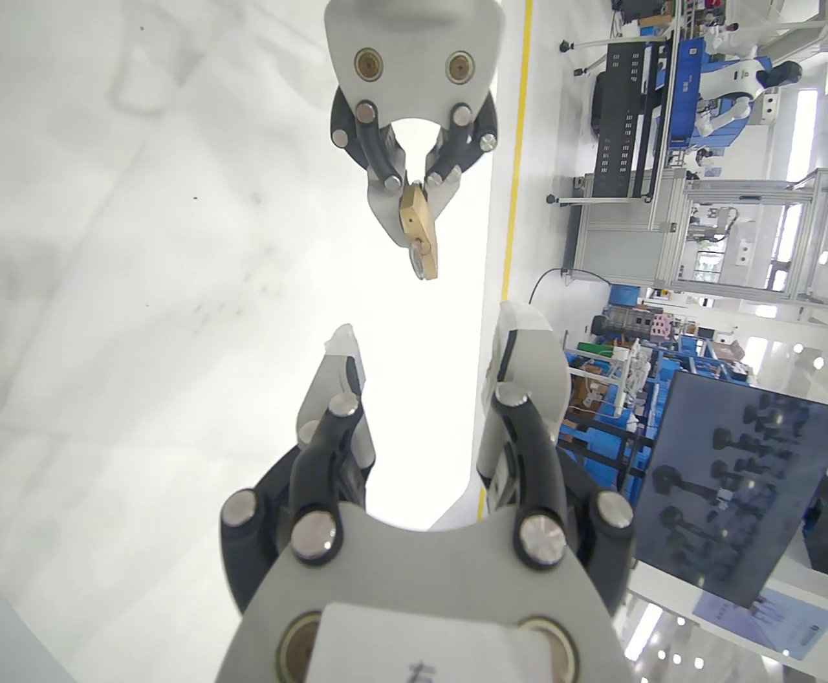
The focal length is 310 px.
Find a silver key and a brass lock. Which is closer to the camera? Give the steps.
Silver key: pixel (420, 264), depth: about 19.0 cm
Brass lock: pixel (416, 216), depth: about 16.6 cm
Compare the depths: 16.6 < 19.0
Closer to the camera: brass lock
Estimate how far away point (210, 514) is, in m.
0.271
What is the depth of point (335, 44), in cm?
12.5
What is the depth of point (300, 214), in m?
0.276
